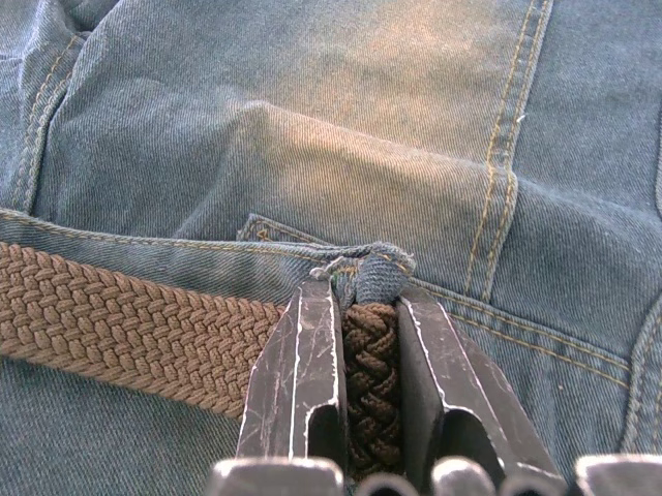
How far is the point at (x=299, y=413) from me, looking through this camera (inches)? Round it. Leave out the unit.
2
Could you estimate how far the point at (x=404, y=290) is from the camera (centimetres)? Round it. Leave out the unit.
9
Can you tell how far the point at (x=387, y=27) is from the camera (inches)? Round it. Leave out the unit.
7
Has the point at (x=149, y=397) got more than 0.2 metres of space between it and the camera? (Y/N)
N
